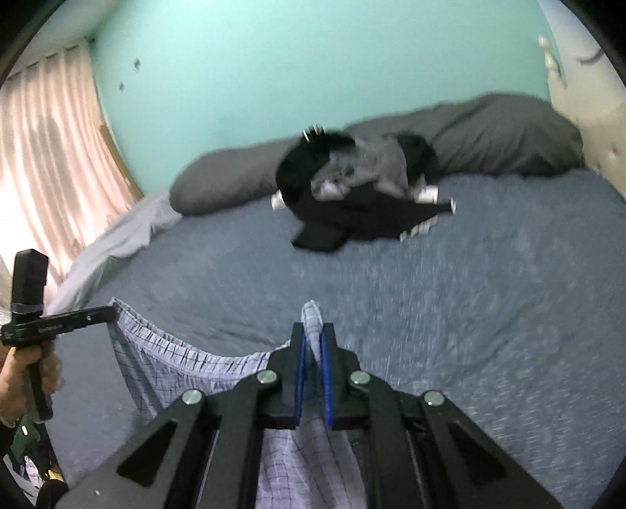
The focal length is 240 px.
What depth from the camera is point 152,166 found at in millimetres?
1375

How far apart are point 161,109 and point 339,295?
63.05 inches

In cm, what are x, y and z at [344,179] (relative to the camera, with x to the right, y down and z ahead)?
(8.1, -22.1, 56.0)

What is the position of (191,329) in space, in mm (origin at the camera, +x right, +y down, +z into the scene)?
(-241, 120, 433)

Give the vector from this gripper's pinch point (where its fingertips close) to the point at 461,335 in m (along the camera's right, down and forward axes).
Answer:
(0.195, 0.050, 0.135)

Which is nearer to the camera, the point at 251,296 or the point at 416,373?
the point at 416,373

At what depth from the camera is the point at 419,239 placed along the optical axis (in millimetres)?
453

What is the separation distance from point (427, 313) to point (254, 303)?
0.303 m

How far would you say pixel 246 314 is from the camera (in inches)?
16.74

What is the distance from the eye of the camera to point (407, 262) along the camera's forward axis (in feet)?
1.351

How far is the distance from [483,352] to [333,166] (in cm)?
53.7

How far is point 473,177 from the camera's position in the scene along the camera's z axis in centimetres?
57.9

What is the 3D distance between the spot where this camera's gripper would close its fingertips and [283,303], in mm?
300

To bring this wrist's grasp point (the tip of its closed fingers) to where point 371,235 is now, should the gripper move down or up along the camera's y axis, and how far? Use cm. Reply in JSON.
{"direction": "up", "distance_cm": 11.0}

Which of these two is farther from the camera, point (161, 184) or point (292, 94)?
point (161, 184)

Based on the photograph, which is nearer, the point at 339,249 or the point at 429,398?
the point at 429,398

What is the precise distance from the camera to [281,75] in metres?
0.818

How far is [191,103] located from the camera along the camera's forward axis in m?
1.001

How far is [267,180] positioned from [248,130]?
0.450 metres

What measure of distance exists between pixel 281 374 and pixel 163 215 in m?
1.362

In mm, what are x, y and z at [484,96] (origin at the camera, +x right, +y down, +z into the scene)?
(629, -632, 531)

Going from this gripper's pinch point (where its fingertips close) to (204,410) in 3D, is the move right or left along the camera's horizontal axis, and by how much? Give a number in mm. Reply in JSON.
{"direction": "left", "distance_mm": 36}

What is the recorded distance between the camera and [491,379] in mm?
202

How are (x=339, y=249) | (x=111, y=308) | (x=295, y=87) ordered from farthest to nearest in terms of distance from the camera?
(x=295, y=87) → (x=339, y=249) → (x=111, y=308)

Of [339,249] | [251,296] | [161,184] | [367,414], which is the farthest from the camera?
[161,184]

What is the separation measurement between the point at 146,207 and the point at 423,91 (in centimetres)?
160.8

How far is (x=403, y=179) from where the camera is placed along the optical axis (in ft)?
1.824
